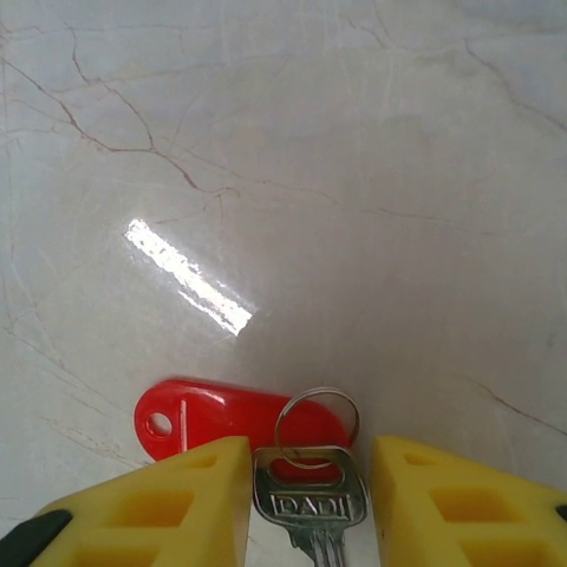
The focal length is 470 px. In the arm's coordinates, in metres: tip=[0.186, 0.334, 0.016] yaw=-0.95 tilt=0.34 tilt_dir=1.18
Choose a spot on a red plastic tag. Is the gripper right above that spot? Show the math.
Red plastic tag: at (213, 417)
Spot straight below the gripper: (310, 457)
Offset right in the image ≈ -0.021 m
Offset up in the image ≈ 0.007 m
Image right, in the arm's axes = (cos(yaw), sin(yaw)) = (cos(-0.95), sin(-0.95)) = (0.582, -0.813)
Image up, in the arm's axes = (-sin(yaw), cos(yaw)) = (0.813, 0.582)
Move = offset right × image right + offset up × image up = -0.021 × (0.582, -0.813) + 0.007 × (0.813, 0.582) = (-0.007, 0.021) m
Goal = tip + move = (0.186, 0.334) + (-0.007, 0.021) = (0.179, 0.355) m
Length of the move = √((-0.007)² + 0.021²) = 0.022 m
Lined up (within 0.02 m)? 0.022 ≥ 0.02, so no
